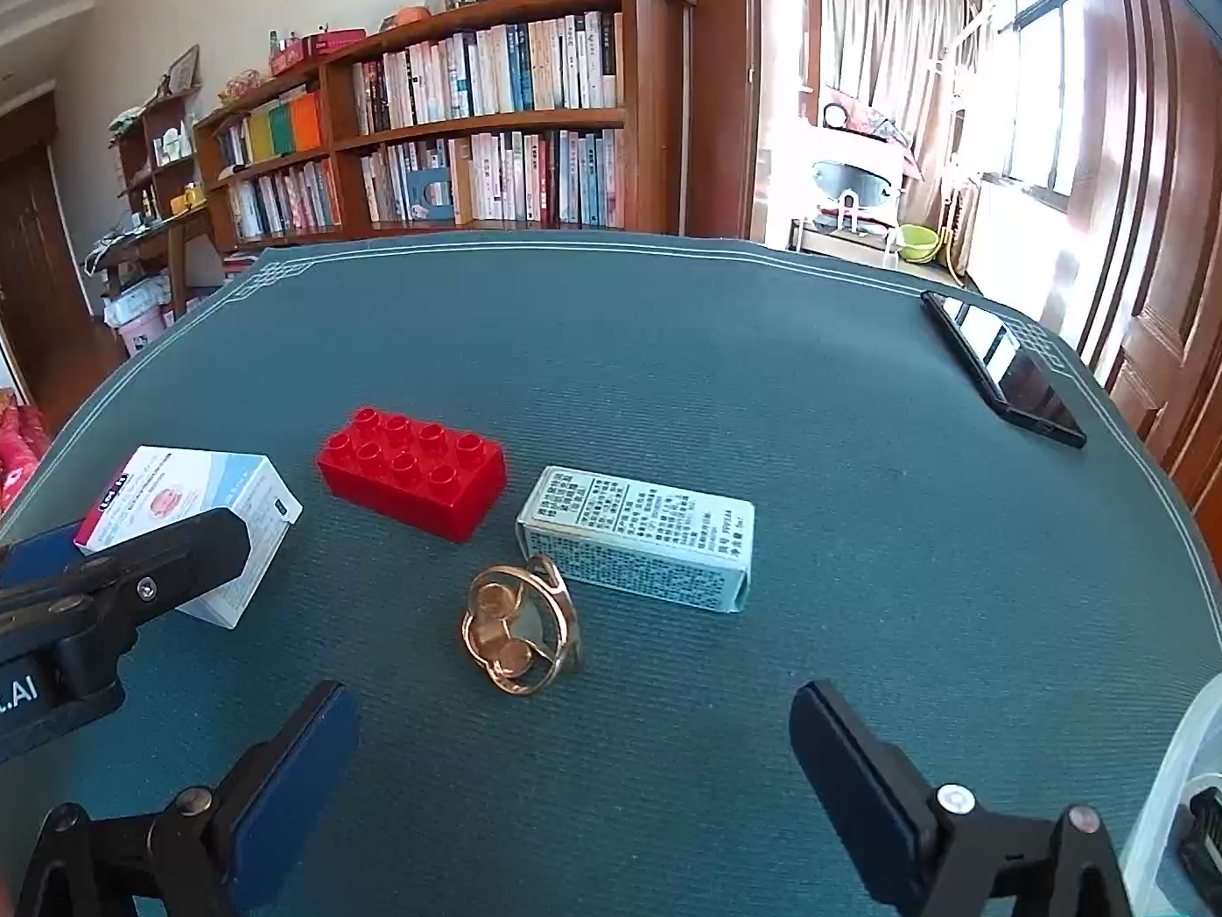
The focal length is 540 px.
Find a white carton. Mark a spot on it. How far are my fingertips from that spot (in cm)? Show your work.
Where the fingertips would meet: pixel (578, 683), depth ≈ 12.9 cm
White carton: pixel (659, 541), depth ≈ 14.1 cm
Forward = object depth − fingertip depth = 14.1 − 12.9 = 1.2 cm
Right of the fingertips ≈ 2.1 cm
Down from the fingertips ≈ -3.5 cm
Total distance = √(forward² + right² + down²) = √(1.2² + 2.1² + (-3.5)²) = 4.3 cm
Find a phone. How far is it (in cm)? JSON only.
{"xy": [1009, 376], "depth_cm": 23.4}
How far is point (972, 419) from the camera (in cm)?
21.3
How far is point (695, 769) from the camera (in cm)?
12.2
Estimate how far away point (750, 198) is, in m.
0.908
